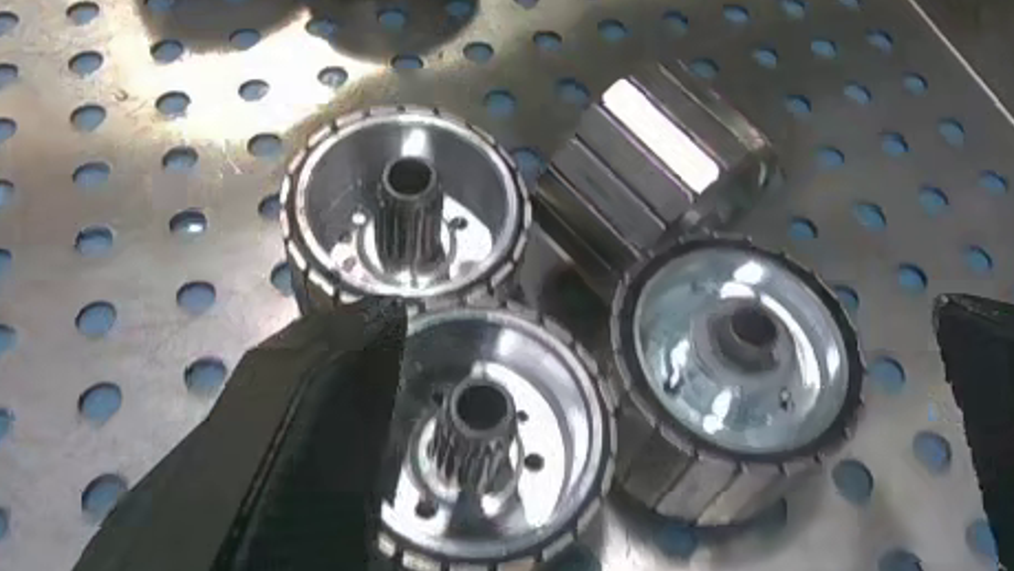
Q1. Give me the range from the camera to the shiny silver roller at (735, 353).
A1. About 12.5 cm.

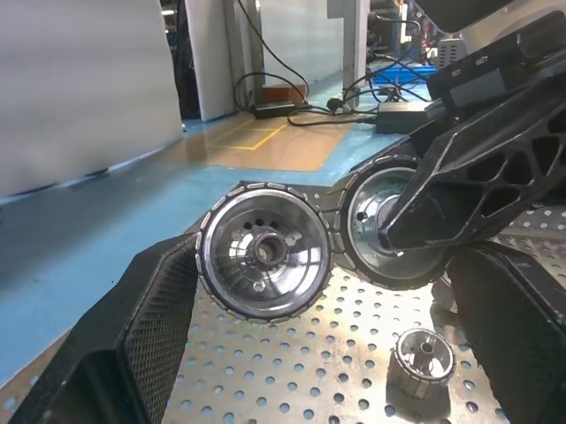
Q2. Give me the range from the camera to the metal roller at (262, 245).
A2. About 9.3 cm.

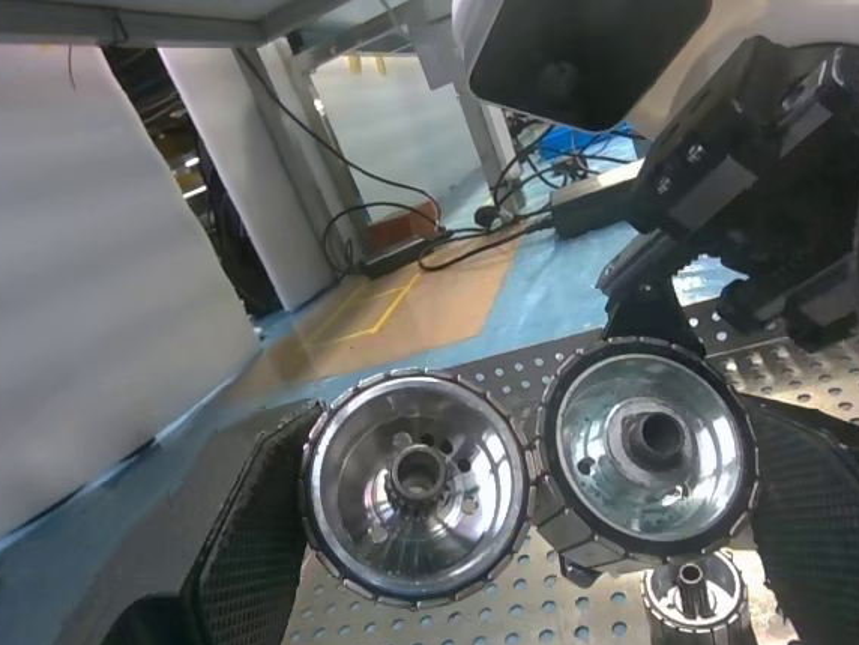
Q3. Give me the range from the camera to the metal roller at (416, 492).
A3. About 8.9 cm.

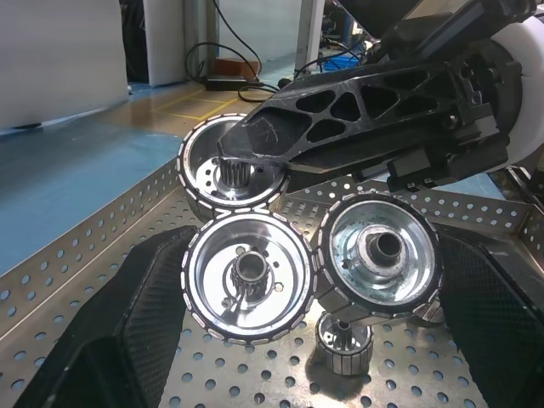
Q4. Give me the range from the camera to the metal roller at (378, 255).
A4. About 8.2 cm.

